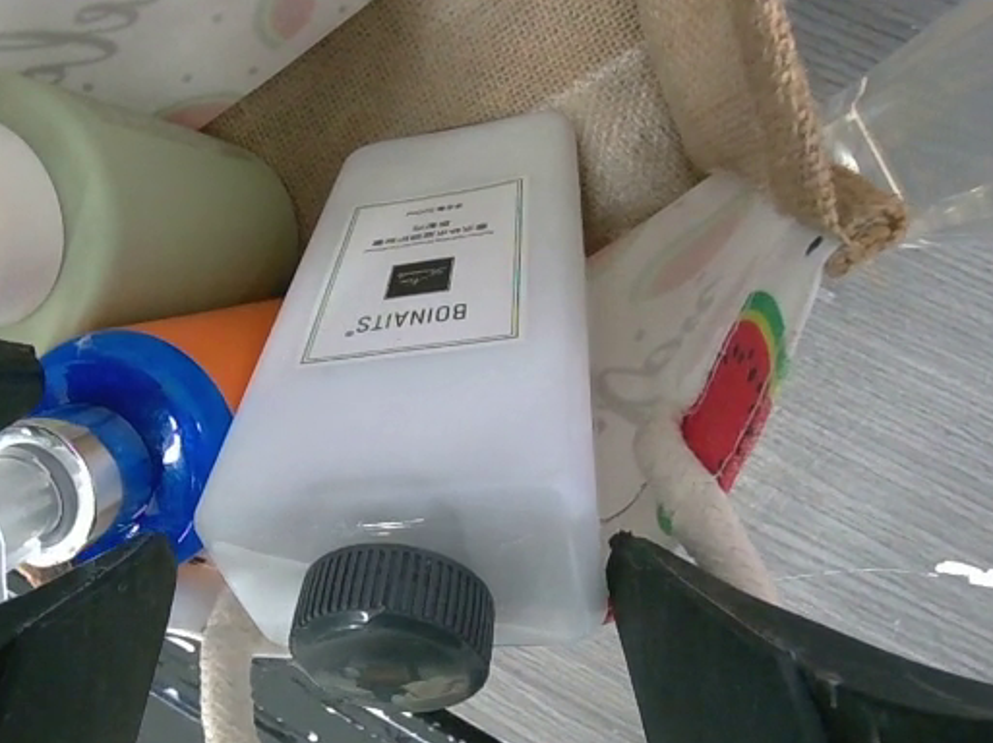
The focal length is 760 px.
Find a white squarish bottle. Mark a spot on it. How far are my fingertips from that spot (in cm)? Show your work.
Where the fingertips would meet: at (388, 550), depth ≈ 14.9 cm
White squarish bottle: at (399, 504), depth ≈ 13.0 cm
Forward = object depth − fingertip depth = 13.0 − 14.9 = -1.9 cm
Right of the fingertips ≈ 0.2 cm
Down from the fingertips ≈ -1.0 cm
Straight-line distance = √(forward² + right² + down²) = √((-1.9)² + 0.2² + (-1.0)²) = 2.2 cm
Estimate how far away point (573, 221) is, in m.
0.187
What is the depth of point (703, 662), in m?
0.103
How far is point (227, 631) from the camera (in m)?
0.168
